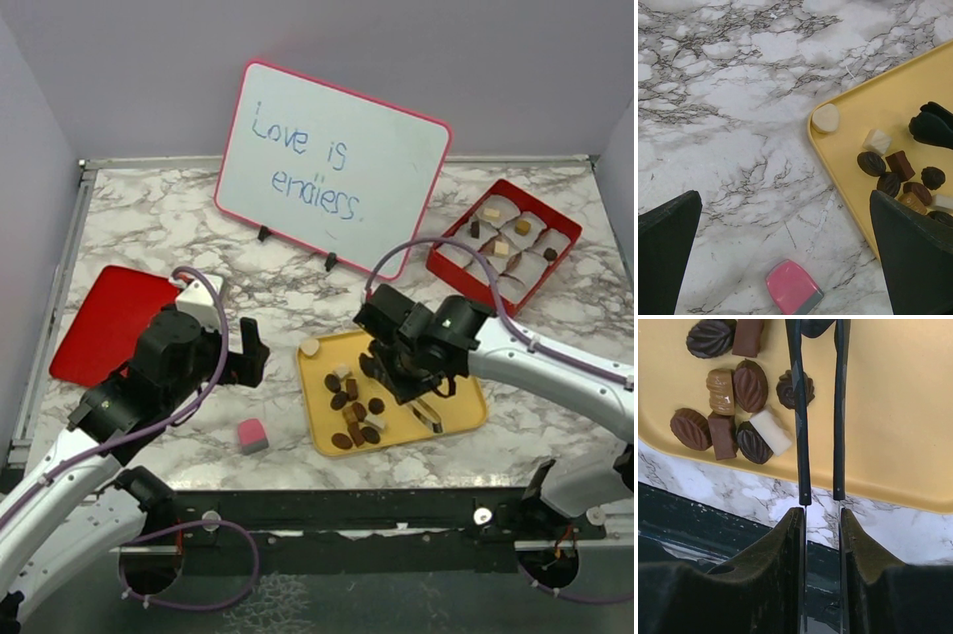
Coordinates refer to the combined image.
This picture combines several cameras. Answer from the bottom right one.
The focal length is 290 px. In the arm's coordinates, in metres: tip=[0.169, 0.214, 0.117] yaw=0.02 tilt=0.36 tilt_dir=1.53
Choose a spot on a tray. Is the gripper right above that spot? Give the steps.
Tray: at (946, 405)
Going straight down, the gripper lands at: (824, 439)
Offset right in the image ≈ 0.097 m
Offset up in the image ≈ 0.028 m
Image right, in the arm's axes = (cos(yaw), sin(yaw)) = (cos(0.02), sin(0.02)) = (1.000, 0.020)
Image up, in the arm's axes = (-sin(yaw), cos(yaw)) = (-0.020, 1.000)
Move = offset right × image right + offset up × image up = 0.097 × (1.000, 0.020) + 0.028 × (-0.020, 1.000) = (0.096, 0.030) m
New position = tip + move = (0.169, 0.214) + (0.096, 0.030) = (0.265, 0.244) m
Length of the move = √(0.096² + 0.030²) = 0.101 m
Lined up (within 0.02 m)? 0.101 ≥ 0.02, so no
